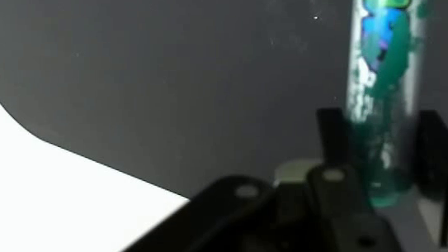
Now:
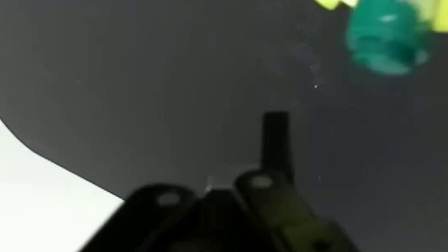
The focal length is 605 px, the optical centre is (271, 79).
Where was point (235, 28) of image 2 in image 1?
out of view
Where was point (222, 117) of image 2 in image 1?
[223, 69]
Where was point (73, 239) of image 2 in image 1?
[88, 232]
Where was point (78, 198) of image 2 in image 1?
[90, 192]
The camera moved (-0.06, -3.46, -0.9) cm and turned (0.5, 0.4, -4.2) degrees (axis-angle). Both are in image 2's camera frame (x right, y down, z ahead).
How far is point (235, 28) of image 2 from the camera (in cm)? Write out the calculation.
Same point in image 1: out of view, so can't triangulate
Depth by eye ≈ 37.2 cm
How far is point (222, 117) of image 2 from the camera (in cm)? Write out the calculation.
Same point in image 1: (223, 69)
Lens distortion: small
Without the rotation = (223, 69) rotated by (-0.5, -0.4, 4.2) degrees = (219, 71)
Shift in y = 71 − 117 = -46 px
Pixels from centre = 71 − 79 = -8 px
Depth = (focal length × move down − pixels from centre × move ahead) / shift = (605 × (-3.46) − (-8) × (-0.9)) / (-46) = (-2093.3 − 7.2) / (-46) = -2100.5 / (-46) = 45.7 cm
